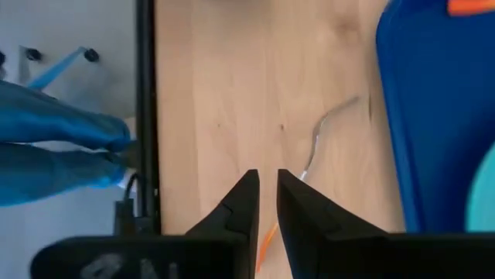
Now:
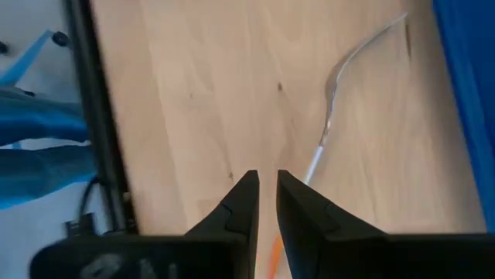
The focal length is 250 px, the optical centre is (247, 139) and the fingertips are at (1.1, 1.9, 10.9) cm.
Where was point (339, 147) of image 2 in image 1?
[318, 175]
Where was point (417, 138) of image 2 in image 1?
[371, 178]
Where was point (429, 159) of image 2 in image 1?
[378, 194]
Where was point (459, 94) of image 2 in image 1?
[395, 145]
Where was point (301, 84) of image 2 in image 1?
[297, 127]
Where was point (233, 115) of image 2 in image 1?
[247, 142]
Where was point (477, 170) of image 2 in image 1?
[405, 205]
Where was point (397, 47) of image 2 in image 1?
[362, 111]
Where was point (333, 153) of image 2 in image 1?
[313, 179]
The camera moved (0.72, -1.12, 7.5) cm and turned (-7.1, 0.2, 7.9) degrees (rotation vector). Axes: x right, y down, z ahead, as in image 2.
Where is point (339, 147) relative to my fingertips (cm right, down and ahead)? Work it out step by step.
Same point in image 1: (318, 175)
Lens distortion: small
Without the rotation = (318, 175) rotated by (7.1, -0.2, -7.9) degrees = (319, 134)
Shift in x = 319 - 339 = -20 px
Pixels from centre = 319 - 247 = 72 px
Depth = (focal length × move right - pixels from centre × move ahead) / shift = (250 × 0.72 - 72 × 7.5) / (-20) = (180 - 540) / (-20) = -360 / (-20) = 18.0 cm
Right of the camera = (x - centre x) × depth / focal length = (339 - 247) × 18.0 / 250 = 6.6 cm
Down from the camera = (y - centre y) × depth / focal length = (147 - 139) × 18.0 / 250 = 0.6 cm
Offset = (right, down, depth) - fingertips = (6.6, 0.6, 18.0) - (1.1, 1.9, 10.9) = (5.5, -1.3, 7.1) cm
Between the fingers? no
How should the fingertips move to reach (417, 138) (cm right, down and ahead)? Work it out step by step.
Same point in image 1: (371, 178)
Lens distortion: small
Without the rotation = (371, 178) rotated by (7.1, -0.2, -7.9) degrees = (371, 130)
Shift in x = 371 - 417 = -46 px
Pixels from centre = 371 - 247 = 124 px
Depth = (focal length × move right - pixels from centre × move ahead) / shift = (250 × 0.72 - 124 × 7.5) / (-46) = (180 - 930) / (-46) = -750 / (-46) = 16.3 cm
Right of the camera = (x - centre x) × depth / focal length = (417 - 247) × 16.3 / 250 = 11.1 cm
Down from the camera = (y - centre y) × depth / focal length = (138 - 139) × 16.3 / 250 = -0.1 cm
Offset = (right, down, depth) - fingertips = (11.1, -0.1, 16.3) - (1.1, 1.9, 10.9) = (10.0, -2.0, 5.4) cm
Between the fingers? no
